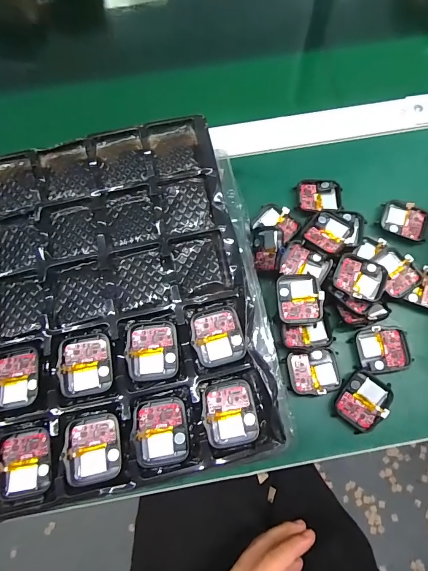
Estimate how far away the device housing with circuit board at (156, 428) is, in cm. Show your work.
Edges: (160, 399), (160, 467)
Real size ~ 4.7 cm
Apparent size = 467 - 399 = 68 px
Focal length ~ 330 px
Distance from the camera = focal length * real size / apparent size = 330 * 4.7 / 68 = 22.8 cm
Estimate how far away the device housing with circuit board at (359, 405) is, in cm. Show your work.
Edges: (386, 384), (356, 432)
Real size ~ 4.6 cm
Apparent size = sqrt((386 - 356)**2 + (432 - 384)**2) = 57 px
Distance from the camera = focal length * real size / apparent size = 330 * 4.6 / 57 = 26.6 cm
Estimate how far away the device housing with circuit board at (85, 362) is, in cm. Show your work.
Edges: (84, 338), (84, 396)
Real size ~ 4.1 cm
Apparent size = 396 - 338 = 58 px
Distance from the camera = focal length * real size / apparent size = 330 * 4.1 / 58 = 23.3 cm
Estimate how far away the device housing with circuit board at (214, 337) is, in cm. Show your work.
Edges: (209, 310), (224, 364)
Real size ~ 4.3 cm
Apparent size = sqrt((224 - 209)**2 + (364 - 310)**2) = 56 px
Distance from the camera = focal length * real size / apparent size = 330 * 4.3 / 56 = 25.3 cm
